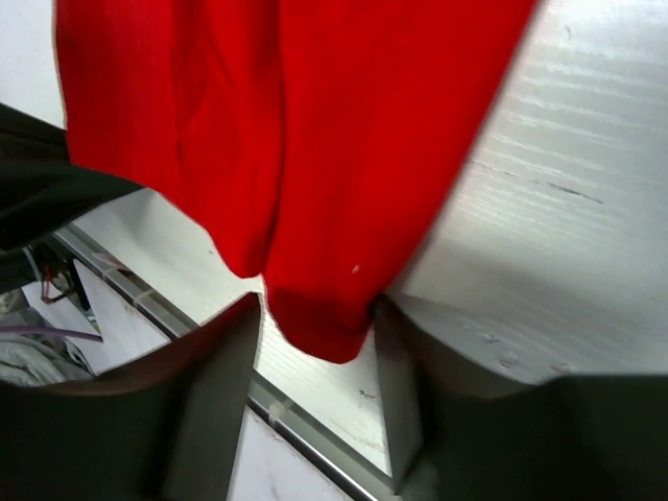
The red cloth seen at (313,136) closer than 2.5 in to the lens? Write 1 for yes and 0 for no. 0
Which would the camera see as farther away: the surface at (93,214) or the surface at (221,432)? The more distant is the surface at (93,214).
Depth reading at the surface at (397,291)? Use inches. It's 5.6 in away.
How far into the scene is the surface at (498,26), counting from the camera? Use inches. Approximately 3.5 in.
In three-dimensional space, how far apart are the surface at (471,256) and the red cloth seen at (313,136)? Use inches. Close to 2.4 in.
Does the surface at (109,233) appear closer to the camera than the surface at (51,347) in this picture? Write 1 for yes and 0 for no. 1
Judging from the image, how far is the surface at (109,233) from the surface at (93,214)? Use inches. Just about 0.9 in.
